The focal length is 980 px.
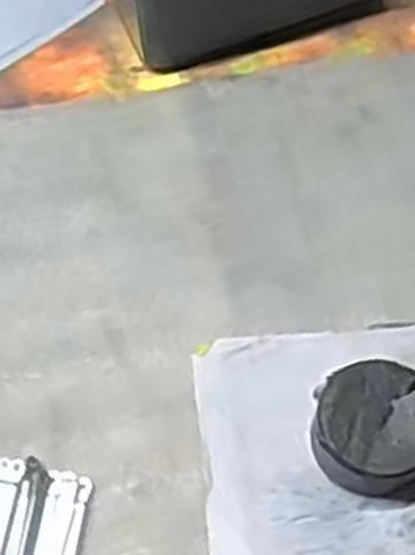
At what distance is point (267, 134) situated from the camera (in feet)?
1.46

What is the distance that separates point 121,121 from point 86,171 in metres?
0.03

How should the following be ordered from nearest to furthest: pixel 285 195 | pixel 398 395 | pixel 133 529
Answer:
pixel 398 395, pixel 133 529, pixel 285 195

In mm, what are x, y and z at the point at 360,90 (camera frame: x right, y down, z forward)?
(70, -84, 454)

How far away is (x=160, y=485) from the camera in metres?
0.37

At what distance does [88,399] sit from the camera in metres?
0.38

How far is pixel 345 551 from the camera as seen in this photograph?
0.29m

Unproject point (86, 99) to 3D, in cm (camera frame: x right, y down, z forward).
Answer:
(-5.4, -7.9, 45.1)

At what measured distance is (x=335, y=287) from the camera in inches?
15.91

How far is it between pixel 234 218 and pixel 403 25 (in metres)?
0.14

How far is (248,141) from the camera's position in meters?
0.44

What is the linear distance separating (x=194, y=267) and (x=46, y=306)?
0.207ft

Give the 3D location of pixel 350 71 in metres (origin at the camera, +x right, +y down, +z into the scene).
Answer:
(0.066, -0.093, 0.459)

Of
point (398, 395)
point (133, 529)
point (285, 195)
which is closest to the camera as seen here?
point (398, 395)

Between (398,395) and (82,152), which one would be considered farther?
(82,152)

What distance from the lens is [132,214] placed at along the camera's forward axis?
1.385ft

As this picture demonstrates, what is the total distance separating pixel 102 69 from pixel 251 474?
0.23 meters

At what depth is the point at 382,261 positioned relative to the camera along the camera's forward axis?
0.41m

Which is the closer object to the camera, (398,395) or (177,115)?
(398,395)

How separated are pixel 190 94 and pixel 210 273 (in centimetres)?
9.2

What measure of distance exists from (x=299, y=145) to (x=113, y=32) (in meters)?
0.10

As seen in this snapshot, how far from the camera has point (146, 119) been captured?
44.5cm

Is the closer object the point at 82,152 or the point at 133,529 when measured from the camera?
the point at 133,529
